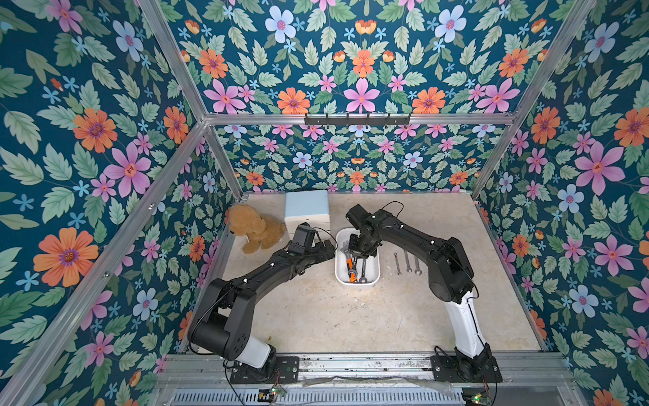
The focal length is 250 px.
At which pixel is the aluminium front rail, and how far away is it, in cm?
(175, 379), 74.0 cm
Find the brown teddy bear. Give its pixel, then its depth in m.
(260, 230), 0.922 m
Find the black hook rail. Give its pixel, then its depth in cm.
(368, 120), 94.0 cm
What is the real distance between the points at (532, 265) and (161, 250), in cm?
127.0
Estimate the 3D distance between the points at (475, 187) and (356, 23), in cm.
89.3
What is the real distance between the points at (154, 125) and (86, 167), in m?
0.258
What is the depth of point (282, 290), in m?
0.924
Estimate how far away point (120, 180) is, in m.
0.629
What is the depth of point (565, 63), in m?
0.765
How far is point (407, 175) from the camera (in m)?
1.190
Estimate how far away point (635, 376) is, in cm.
58.7
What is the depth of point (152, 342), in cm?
73.7
